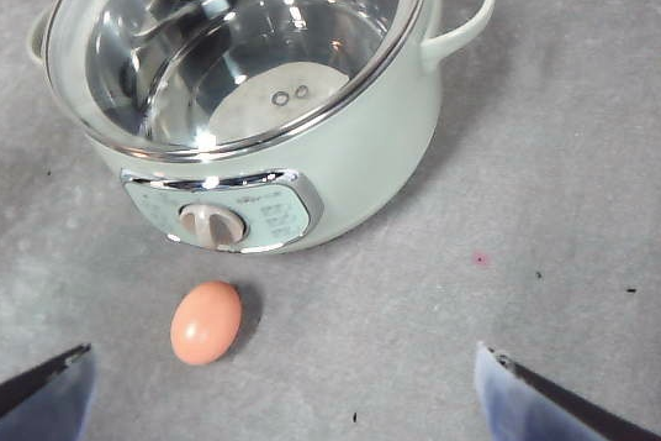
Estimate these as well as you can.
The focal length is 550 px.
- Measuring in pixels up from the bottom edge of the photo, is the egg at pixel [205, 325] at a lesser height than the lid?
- Yes.
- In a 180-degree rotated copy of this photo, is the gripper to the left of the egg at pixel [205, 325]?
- Yes.
